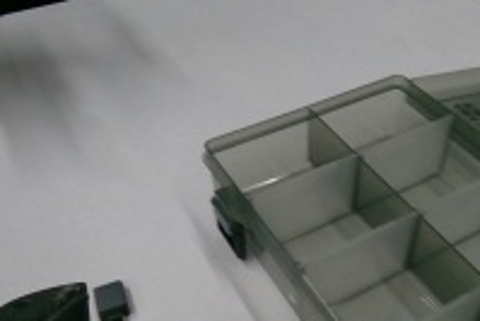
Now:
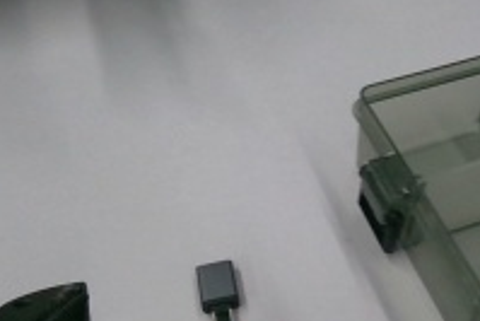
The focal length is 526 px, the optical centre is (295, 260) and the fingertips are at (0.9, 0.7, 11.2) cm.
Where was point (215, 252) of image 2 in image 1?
[109, 277]
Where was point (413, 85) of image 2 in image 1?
[244, 137]
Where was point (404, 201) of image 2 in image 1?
[240, 214]
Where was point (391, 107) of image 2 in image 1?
[230, 155]
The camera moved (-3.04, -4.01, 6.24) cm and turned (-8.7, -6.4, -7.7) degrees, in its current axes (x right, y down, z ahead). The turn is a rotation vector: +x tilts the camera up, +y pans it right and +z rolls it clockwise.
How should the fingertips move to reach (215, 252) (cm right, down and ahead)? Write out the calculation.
In image 1: (109, 277)
Lens distortion: small
With the camera's turn undone = (109, 277) rotated by (8.7, 6.4, 7.7) degrees = (176, 177)
Disparity in y = 177 - 252 = -75 px
Pixels from centre = 177 - 260 = -83 px
Depth = (focal length · move down - pixels from centre · move ahead) / disparity = (526 · (-4.01) - (-83) · 6.24) / (-75) = (-2109.26 - (-517.92)) / (-75) = -1591.34 / (-75) = 21.2 cm
Right of the camera = (x - centre x) · depth / focal length = (215 - 295) · 21.2 / 526 = -3.2 cm
Down from the camera = (y - centre y) · depth / focal length = (252 - 260) · 21.2 / 526 = -0.3 cm
Offset = (right, down, depth) - fingertips = (-3.2, -0.3, 21.2) - (0.9, 0.7, 11.2) = (-4.1, -1.0, 10.0) cm
Would the fingertips close on that exact spot? no
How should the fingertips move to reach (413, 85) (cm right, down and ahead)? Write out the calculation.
In image 1: (244, 137)
Lens distortion: small
With the camera's turn undone = (244, 137) rotated by (8.7, 6.4, 7.7) degrees = (325, 48)
Disparity in x = 325 - 413 = -88 px
Pixels from centre = 325 - 295 = 30 px
Depth = (focal length · move right - pixels from centre · move ahead) / disparity = (526 · (-3.04) - 30 · 6.24) / (-88) = (-1599.04 - 187.2) / (-88) = -1786.24 / (-88) = 20.3 cm
Right of the camera = (x - centre x) · depth / focal length = (413 - 295) · 20.3 / 526 = 4.6 cm
Down from the camera = (y - centre y) · depth / focal length = (85 - 260) · 20.3 / 526 = -6.8 cm
Offset = (right, down, depth) - fingertips = (4.6, -6.8, 20.3) - (0.9, 0.7, 11.2) = (3.7, -7.5, 9.1) cm
Would the fingertips close on that exact spot? no
